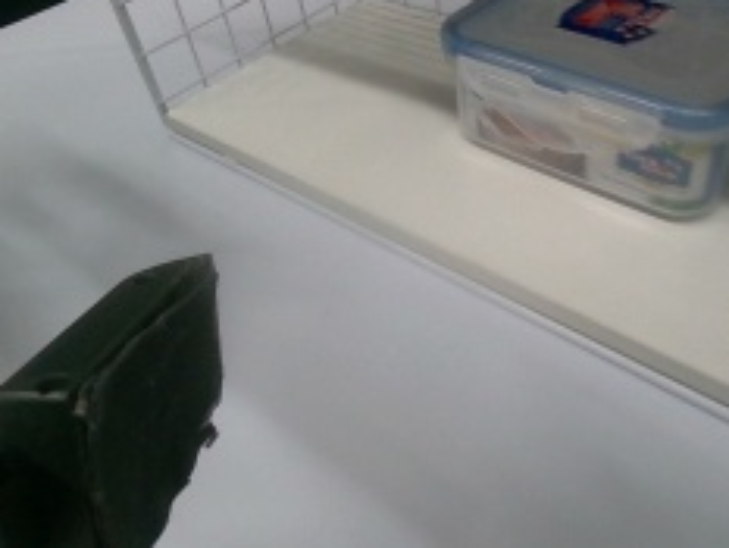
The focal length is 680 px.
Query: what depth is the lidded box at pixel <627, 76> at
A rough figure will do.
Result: 22 cm
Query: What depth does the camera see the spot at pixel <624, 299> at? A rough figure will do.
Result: 22 cm
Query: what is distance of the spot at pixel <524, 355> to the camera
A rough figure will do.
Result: 23 cm
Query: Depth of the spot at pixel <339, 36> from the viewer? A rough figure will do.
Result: 39 cm
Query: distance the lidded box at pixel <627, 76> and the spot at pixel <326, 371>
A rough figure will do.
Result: 14 cm
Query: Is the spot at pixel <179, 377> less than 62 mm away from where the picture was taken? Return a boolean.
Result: False
